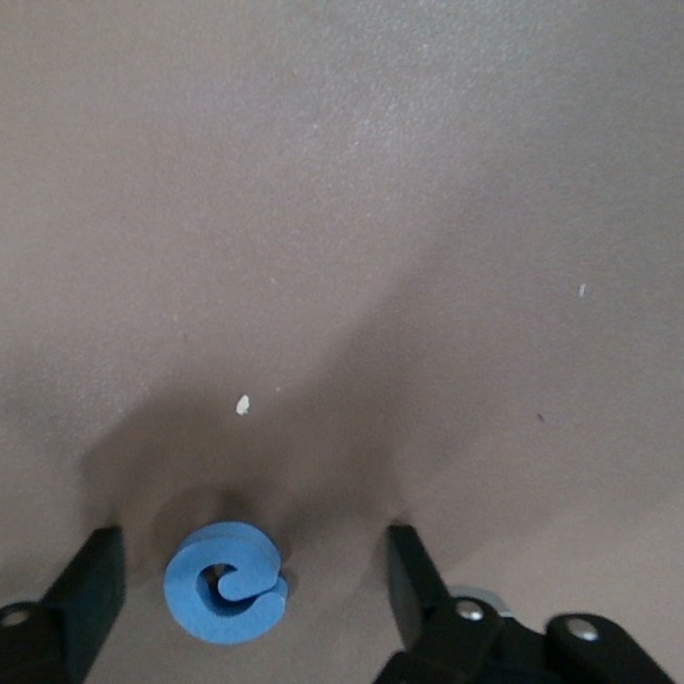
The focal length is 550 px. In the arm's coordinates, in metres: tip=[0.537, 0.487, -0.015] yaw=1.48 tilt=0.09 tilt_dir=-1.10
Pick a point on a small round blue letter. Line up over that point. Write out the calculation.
Small round blue letter: at (224, 584)
Going straight down, the gripper lands at: (253, 544)
Gap right in the image ≈ -0.005 m
Gap up in the image ≈ 0.000 m
Image right, in the arm's axes = (cos(yaw), sin(yaw)) = (cos(1.48), sin(1.48)) = (0.091, 0.996)
Image up, in the arm's axes = (-sin(yaw), cos(yaw)) = (-0.996, 0.091)
Move = gap right × image right + gap up × image up = -0.005 × (0.091, 0.996) + 0.000 × (-0.996, 0.091) = (0.000, -0.005) m
Goal = tip + move = (0.537, 0.487) + (0.000, -0.005) = (0.537, 0.482) m
Length of the move = √(0.000² + (-0.005)²) = 0.005 m
Lined up before moving (within 0.02 m)? 0.005 < 0.02, so yes
